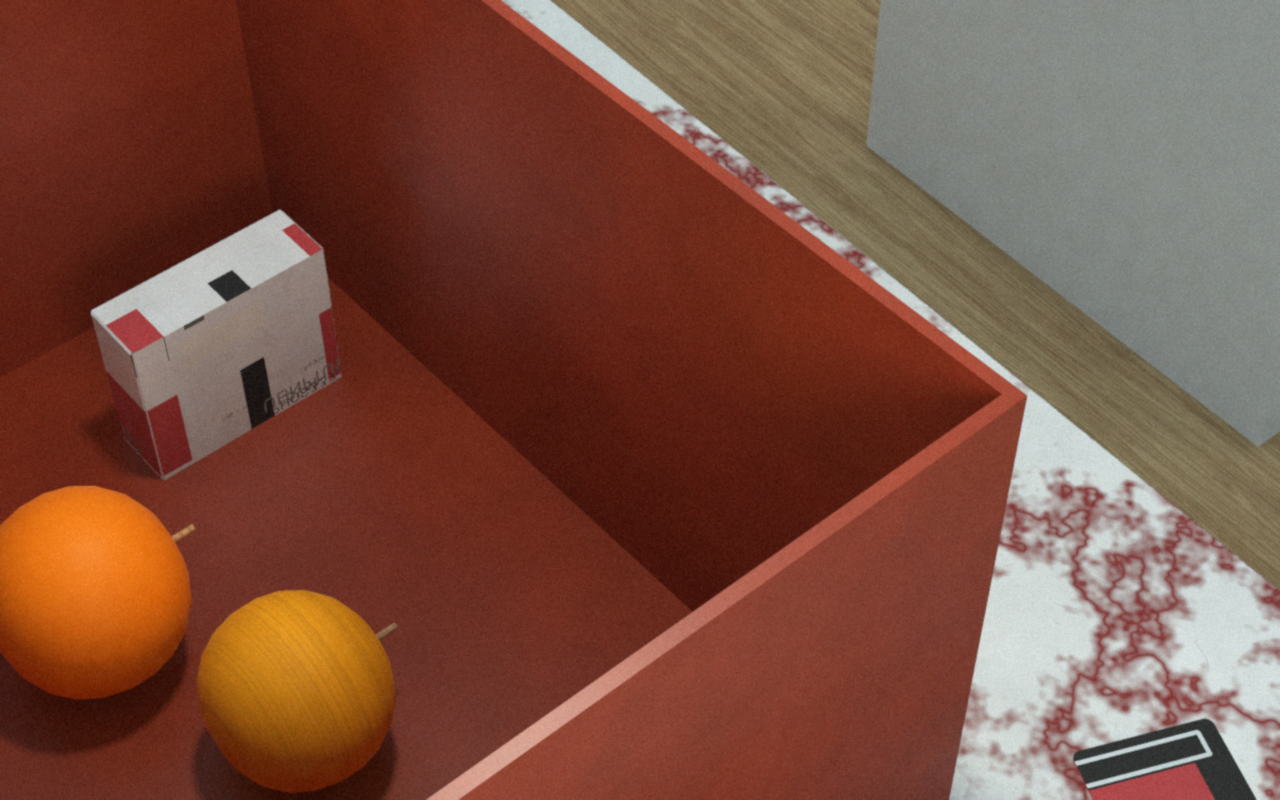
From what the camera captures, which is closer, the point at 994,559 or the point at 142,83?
the point at 994,559

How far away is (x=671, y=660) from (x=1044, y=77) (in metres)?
1.657

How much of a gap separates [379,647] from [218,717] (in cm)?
5.8

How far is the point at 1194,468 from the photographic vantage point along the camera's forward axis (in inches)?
81.89

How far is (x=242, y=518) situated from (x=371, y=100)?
16.8 centimetres

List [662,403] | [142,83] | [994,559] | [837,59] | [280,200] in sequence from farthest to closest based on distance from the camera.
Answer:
[837,59] → [280,200] → [142,83] → [662,403] → [994,559]

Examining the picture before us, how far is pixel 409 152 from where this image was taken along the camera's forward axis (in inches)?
31.09

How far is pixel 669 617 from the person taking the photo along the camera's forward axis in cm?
79.5

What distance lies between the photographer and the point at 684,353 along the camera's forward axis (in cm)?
70.2

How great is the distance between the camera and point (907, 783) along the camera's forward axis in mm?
686

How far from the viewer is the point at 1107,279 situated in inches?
85.01

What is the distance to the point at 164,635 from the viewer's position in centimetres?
74.1

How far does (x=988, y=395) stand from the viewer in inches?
22.85

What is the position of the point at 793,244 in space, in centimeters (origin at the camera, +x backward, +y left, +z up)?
(-61.9, -4.4, 4.5)

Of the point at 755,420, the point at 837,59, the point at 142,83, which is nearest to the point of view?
the point at 755,420

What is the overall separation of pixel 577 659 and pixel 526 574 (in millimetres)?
44

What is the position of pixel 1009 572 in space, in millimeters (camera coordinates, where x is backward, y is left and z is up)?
(-812, -139, -65)

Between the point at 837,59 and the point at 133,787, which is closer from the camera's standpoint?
the point at 133,787

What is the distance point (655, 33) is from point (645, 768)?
2052 mm

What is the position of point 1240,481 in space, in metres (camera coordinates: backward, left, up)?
(-2.069, -0.575, -0.078)

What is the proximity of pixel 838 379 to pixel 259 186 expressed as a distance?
1.193 ft

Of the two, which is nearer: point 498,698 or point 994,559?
point 994,559

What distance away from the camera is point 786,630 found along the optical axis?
1.831 feet
